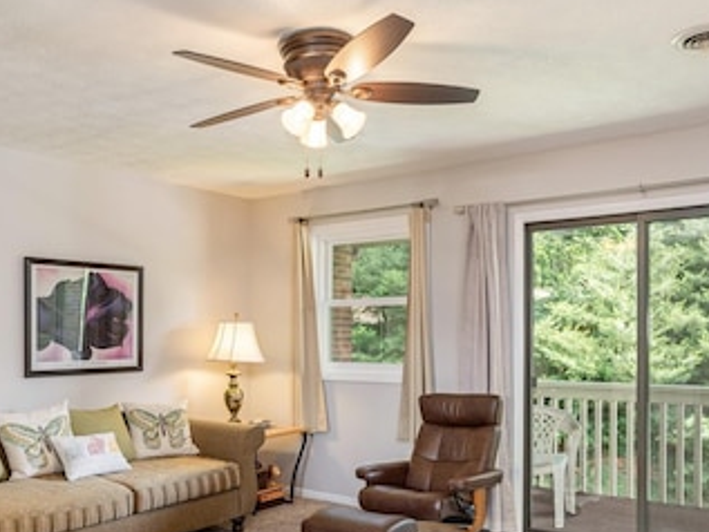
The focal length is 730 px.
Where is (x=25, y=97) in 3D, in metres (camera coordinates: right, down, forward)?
(-1.56, -0.79, 3.51)

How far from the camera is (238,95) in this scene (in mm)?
3487

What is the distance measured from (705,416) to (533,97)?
2.06 metres

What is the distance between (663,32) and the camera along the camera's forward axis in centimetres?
288

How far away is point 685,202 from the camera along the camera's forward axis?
4178mm

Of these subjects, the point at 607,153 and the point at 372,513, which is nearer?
the point at 372,513

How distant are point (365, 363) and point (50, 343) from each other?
2.20 m

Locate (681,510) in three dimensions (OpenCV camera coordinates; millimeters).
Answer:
(1892, 1426, 4170)

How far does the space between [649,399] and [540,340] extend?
0.75 metres

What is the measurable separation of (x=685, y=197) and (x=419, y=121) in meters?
1.56

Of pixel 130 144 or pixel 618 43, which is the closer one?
pixel 618 43

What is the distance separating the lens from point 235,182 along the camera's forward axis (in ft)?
17.9

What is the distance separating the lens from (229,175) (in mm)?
5235

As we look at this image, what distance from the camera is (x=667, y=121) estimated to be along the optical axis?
13.2 feet

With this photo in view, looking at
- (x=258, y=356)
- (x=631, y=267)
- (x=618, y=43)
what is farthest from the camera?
(x=258, y=356)

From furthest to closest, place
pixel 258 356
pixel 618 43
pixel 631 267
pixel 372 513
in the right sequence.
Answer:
1. pixel 258 356
2. pixel 631 267
3. pixel 372 513
4. pixel 618 43

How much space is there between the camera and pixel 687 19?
2.76 m

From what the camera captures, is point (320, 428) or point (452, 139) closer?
point (452, 139)

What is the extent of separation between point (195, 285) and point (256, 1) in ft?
11.0

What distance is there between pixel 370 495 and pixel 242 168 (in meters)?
2.38

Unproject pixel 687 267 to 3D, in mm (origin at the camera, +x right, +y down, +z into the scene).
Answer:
(1880, 19, 4215)

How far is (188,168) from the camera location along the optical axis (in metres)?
5.01

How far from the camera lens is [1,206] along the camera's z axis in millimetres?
4374
